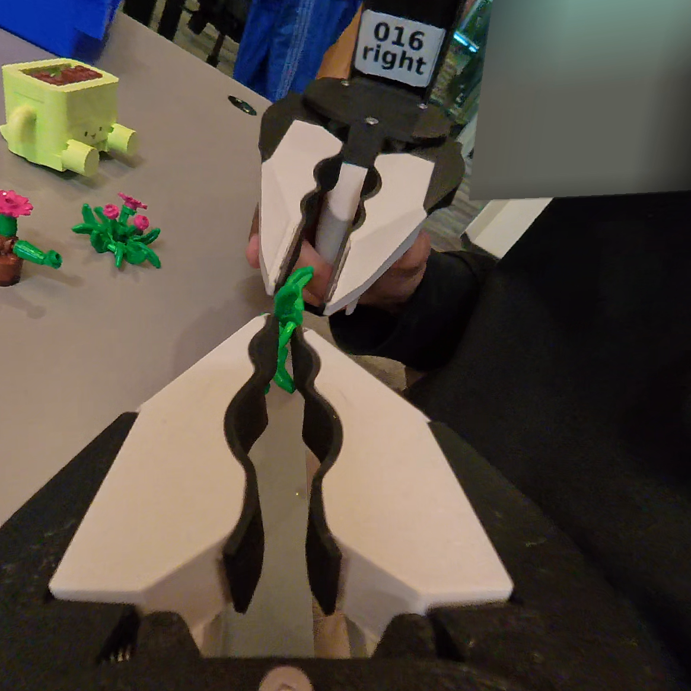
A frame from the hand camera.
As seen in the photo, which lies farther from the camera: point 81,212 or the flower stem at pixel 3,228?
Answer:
Point 81,212.
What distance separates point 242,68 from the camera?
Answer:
About 183.6 centimeters.
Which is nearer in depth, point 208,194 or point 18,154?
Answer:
Point 18,154.
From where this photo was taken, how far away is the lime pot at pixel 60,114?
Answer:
About 23.9 centimeters.
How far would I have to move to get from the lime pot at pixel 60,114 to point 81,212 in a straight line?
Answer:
About 4.9 centimeters.
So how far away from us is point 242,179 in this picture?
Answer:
About 39.5 centimeters.
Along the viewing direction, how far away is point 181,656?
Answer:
About 5.3 centimeters.
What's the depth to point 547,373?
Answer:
About 26.0 centimeters.
